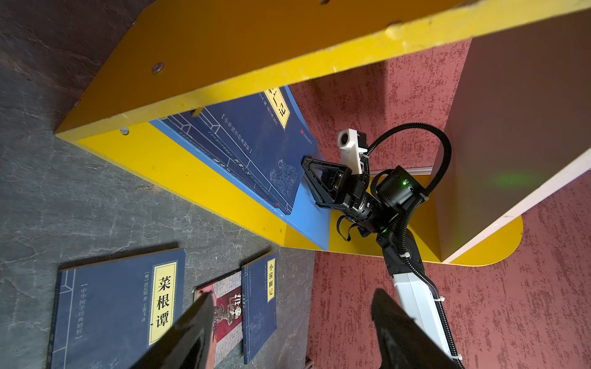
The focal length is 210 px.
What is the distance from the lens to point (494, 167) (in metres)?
0.211

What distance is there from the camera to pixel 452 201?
0.353m

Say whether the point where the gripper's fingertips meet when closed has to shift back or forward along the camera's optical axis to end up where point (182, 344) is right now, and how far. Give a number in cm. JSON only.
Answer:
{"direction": "back", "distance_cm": 2.6}

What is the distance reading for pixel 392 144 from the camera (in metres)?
0.764

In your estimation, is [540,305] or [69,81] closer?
[69,81]

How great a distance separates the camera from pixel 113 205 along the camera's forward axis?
0.245 meters

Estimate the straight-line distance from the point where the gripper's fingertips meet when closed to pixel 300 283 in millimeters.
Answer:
695

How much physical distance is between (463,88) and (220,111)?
32.3 centimetres

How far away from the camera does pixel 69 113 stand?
211 mm

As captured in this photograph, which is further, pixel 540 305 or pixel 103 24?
pixel 540 305

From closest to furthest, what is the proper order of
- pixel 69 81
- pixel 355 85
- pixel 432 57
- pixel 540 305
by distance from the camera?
1. pixel 69 81
2. pixel 432 57
3. pixel 355 85
4. pixel 540 305

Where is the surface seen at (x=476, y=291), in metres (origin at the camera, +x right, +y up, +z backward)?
(0.615, -0.339, -0.698)

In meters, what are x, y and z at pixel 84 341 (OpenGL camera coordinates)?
(-0.213, -0.151, -0.211)

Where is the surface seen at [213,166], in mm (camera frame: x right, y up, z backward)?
(-79, 16, -206)

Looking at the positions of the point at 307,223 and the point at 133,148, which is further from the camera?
the point at 307,223

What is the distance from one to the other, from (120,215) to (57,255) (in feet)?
0.200

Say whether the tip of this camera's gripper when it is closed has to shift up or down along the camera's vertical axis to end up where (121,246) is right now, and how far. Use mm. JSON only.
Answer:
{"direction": "down", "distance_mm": 21}

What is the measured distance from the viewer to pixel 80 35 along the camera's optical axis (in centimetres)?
22.4

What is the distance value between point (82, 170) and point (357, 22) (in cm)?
29.0

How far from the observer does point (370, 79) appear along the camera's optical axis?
53.4 centimetres

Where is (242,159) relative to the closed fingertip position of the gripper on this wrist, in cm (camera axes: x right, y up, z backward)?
(-5.2, 7.5, -12.5)

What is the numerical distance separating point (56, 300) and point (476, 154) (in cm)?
47.4

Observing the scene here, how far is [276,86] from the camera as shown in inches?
4.26

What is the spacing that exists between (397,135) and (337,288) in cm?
61.2

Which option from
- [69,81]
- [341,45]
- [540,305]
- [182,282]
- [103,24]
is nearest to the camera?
[341,45]

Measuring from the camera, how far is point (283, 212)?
31.3cm

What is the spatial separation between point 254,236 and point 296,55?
451 mm
